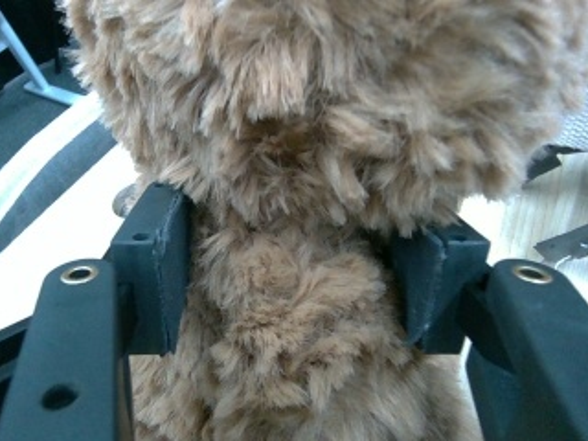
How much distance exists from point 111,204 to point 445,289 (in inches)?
14.91

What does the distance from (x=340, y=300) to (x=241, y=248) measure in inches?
0.96

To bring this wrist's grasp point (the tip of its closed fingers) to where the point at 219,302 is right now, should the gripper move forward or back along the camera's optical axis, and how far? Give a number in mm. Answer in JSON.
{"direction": "back", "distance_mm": 20}

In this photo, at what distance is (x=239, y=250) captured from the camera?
88 mm

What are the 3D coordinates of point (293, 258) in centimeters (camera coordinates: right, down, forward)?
(0.0, 0.8, 8.9)

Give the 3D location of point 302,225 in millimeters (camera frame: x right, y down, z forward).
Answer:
(2, 1, 89)

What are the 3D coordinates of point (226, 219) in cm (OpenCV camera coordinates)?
(-1.5, 0.0, 8.9)

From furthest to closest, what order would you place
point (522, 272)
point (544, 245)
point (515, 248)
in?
point (515, 248), point (544, 245), point (522, 272)

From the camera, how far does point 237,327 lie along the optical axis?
0.085m

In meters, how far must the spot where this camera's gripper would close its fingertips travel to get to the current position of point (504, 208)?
0.309

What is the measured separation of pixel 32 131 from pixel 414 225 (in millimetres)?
1920

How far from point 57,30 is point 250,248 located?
2.267 metres

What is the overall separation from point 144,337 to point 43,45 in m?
2.229

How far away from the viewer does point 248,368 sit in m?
0.084

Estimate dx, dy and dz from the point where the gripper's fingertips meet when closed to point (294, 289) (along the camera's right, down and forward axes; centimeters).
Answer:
(0.5, 2.0, -2.0)

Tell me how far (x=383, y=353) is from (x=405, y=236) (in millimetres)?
26

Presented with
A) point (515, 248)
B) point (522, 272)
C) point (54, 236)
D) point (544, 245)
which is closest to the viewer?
point (522, 272)

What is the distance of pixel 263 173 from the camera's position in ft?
0.269

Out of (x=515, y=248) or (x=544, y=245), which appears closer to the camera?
(x=544, y=245)

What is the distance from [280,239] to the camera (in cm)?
8.9

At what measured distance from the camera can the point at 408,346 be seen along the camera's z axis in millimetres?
91

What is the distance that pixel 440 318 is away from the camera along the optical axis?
0.087 m

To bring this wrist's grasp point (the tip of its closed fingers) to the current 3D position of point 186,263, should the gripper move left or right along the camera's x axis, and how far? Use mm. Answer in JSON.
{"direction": "left", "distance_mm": 19}

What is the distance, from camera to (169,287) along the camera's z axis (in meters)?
0.080

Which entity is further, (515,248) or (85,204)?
(85,204)

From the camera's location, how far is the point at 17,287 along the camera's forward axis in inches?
13.31

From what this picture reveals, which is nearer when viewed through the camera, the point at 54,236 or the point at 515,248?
the point at 515,248
